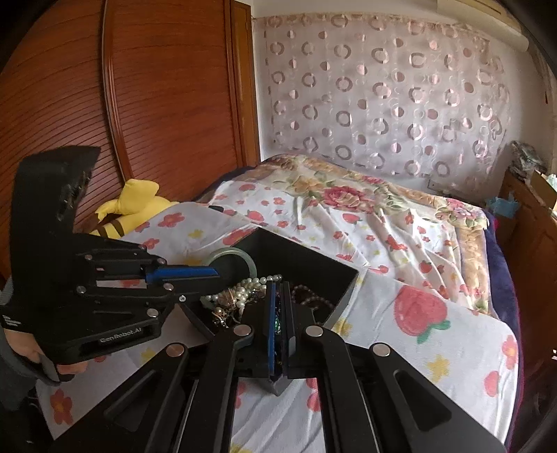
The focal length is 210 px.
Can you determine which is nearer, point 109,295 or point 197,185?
point 109,295

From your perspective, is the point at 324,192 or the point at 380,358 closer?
the point at 380,358

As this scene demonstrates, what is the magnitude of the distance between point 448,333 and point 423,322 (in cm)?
3.9

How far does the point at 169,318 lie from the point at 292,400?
0.16 m

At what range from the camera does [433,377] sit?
0.14 meters

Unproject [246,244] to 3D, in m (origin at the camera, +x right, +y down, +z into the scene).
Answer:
(-0.035, 0.010, 0.244)

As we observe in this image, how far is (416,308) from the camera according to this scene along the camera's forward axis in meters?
0.21

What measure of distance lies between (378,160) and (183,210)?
177.9 centimetres

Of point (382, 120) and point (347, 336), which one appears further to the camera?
point (382, 120)

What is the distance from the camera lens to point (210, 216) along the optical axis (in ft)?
1.27

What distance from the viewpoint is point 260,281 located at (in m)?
0.23

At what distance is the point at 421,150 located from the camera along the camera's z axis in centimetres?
140.5

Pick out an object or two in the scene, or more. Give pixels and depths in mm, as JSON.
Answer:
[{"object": "wooden wardrobe", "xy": [139, 87], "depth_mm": 563}, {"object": "yellow plush toy", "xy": [139, 205], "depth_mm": 585}]

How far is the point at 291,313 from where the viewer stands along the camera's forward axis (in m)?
0.09

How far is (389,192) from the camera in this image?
3.288 ft

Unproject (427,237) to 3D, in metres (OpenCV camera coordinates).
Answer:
(0.605, 0.008, 0.716)

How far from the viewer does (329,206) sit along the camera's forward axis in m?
0.90

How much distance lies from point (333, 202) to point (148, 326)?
914 mm
